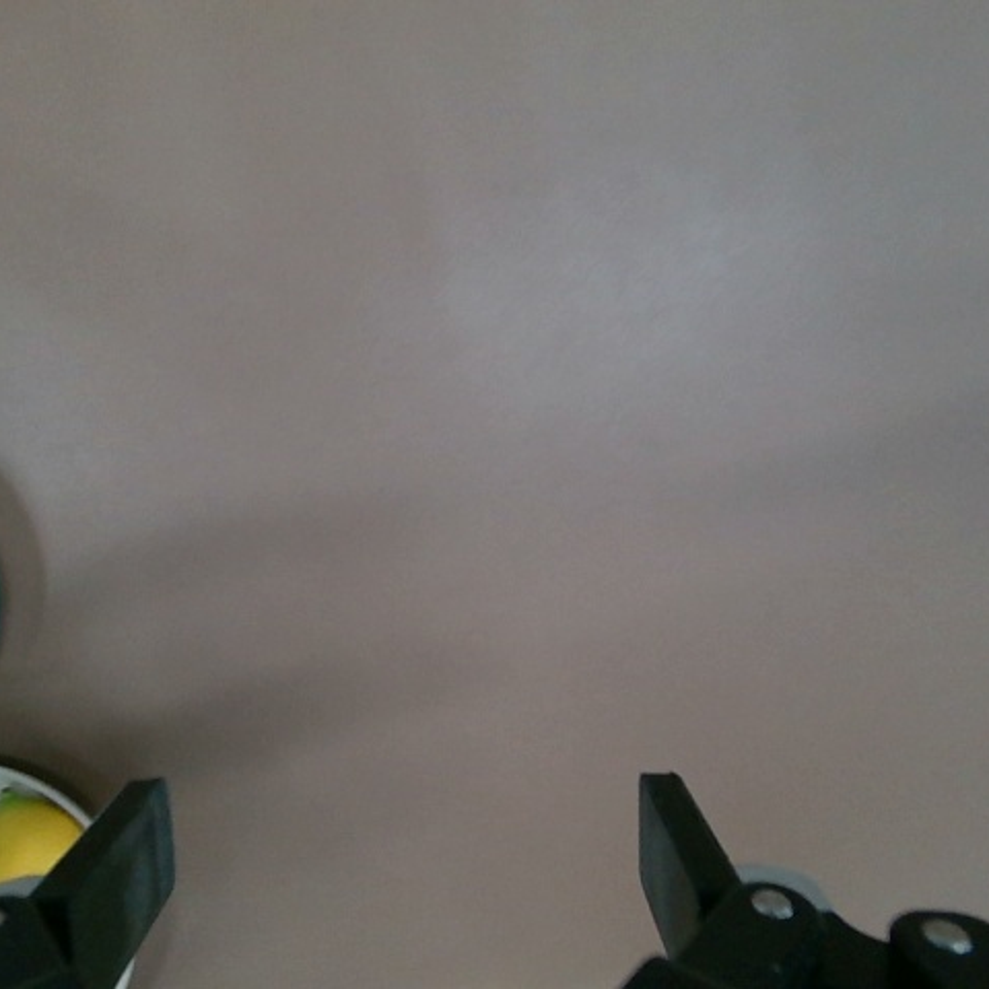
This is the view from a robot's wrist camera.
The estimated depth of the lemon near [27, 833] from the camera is 40 centimeters.
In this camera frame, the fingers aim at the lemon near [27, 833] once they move down.
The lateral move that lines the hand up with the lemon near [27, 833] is 21 centimeters left.
